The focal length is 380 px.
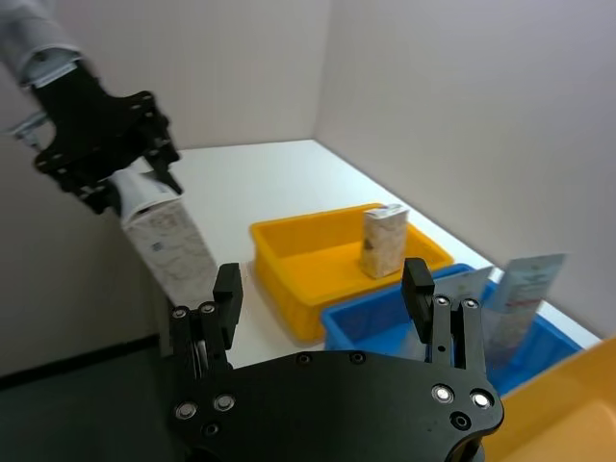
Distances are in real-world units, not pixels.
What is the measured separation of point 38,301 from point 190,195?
0.563 metres

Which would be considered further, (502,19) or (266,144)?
(266,144)

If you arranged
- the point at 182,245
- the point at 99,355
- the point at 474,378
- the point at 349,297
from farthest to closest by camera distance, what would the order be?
the point at 99,355 > the point at 349,297 > the point at 182,245 > the point at 474,378

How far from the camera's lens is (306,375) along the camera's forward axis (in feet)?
0.369

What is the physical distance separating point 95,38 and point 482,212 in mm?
837

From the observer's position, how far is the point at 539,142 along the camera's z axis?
561mm

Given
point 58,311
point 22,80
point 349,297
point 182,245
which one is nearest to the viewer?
point 182,245

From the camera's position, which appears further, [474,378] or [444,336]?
[444,336]

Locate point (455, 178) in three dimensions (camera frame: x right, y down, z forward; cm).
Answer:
(27.3, -9.6, 70.7)

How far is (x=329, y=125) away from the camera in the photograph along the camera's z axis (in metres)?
1.031

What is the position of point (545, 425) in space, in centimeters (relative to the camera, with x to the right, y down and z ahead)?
(24.0, 20.1, 38.2)

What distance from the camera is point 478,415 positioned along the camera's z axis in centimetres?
10.1

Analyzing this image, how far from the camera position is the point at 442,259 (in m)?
0.548

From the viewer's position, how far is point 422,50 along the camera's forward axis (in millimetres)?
708

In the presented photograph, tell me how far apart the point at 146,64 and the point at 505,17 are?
71.4cm

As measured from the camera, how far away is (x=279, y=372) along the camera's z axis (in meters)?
0.114

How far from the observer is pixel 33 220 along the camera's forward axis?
0.867 metres

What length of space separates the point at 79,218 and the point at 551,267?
3.179 ft

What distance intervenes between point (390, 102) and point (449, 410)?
0.790 m

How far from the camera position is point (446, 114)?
27.32 inches

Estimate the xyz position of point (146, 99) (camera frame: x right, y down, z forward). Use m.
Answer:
(-0.111, -0.089, 0.256)

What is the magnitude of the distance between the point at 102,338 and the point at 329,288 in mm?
917

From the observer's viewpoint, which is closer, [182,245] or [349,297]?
[182,245]
